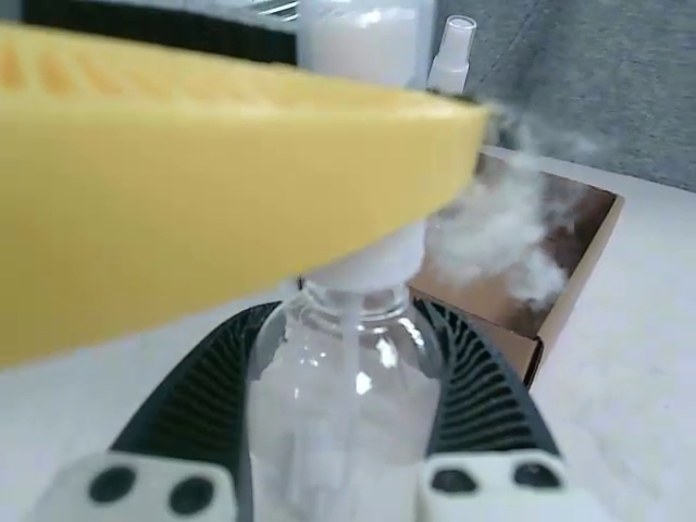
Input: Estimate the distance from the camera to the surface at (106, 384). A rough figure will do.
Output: 275 mm.
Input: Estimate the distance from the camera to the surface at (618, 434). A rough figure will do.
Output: 243 mm.
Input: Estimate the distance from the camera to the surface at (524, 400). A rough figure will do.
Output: 93 mm.
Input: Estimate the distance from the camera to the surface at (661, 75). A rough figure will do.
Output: 371 mm.
